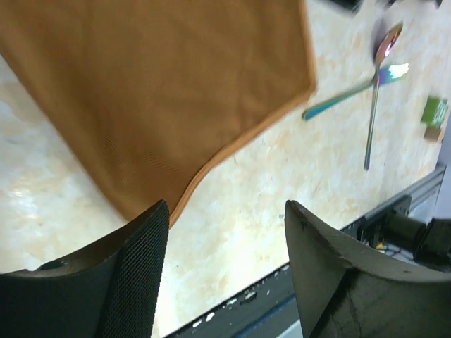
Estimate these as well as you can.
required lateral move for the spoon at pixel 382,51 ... right
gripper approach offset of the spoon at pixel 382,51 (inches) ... 11.5
